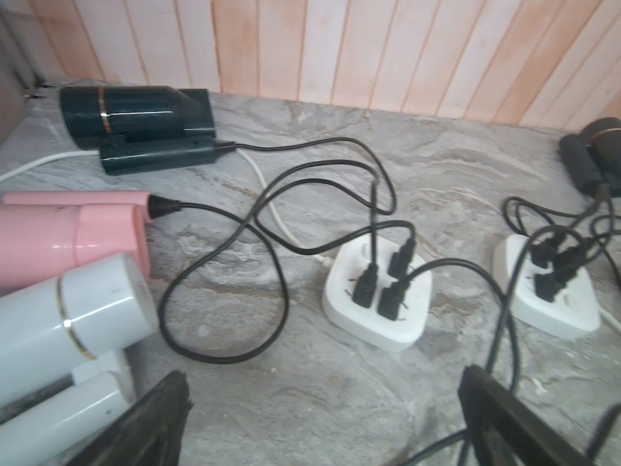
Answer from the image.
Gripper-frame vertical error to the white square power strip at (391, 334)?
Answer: Down 10 cm.
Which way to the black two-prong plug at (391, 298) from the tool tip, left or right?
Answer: Right.
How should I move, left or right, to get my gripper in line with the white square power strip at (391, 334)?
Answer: Right.
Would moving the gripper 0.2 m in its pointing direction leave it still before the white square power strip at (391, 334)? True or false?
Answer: False.
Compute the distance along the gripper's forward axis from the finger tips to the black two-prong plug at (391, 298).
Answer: 13 cm.
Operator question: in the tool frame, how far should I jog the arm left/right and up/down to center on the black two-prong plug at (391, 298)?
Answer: Right 6 cm, down 8 cm.
